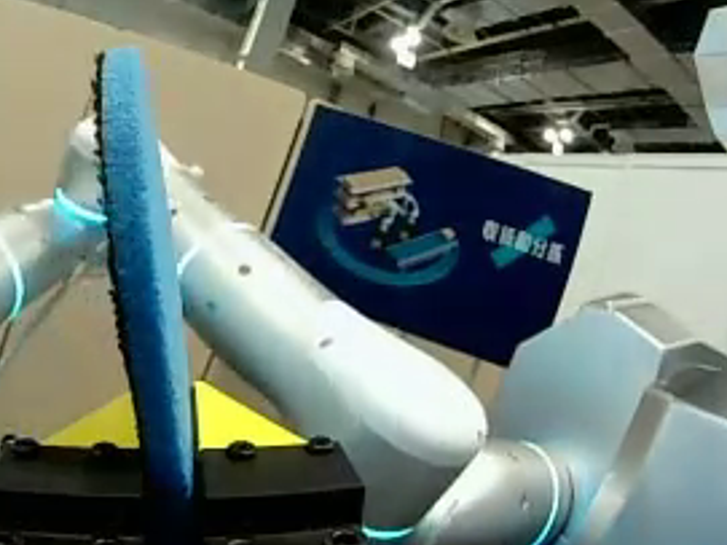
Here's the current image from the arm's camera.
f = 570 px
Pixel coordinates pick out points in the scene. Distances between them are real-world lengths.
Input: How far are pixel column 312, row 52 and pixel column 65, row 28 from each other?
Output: ~731 cm.
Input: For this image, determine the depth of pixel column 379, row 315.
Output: ~196 cm.
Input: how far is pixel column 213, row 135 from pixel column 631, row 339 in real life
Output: ~185 cm.
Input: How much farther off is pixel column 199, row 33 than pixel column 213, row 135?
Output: ~577 cm.
